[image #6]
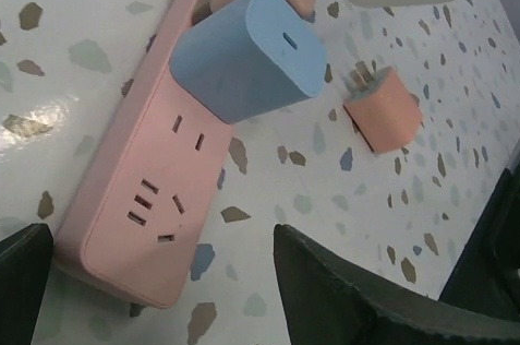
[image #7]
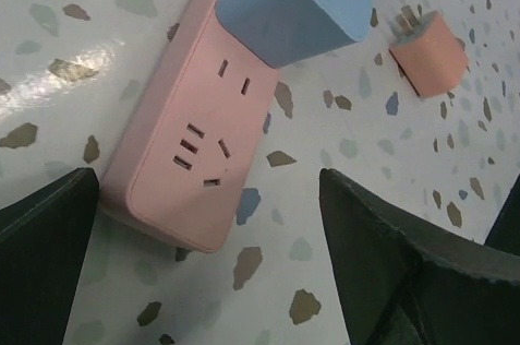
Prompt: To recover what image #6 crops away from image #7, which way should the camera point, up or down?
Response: Down.

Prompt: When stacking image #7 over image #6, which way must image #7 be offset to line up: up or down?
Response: Down.

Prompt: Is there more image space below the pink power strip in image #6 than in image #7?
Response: No.

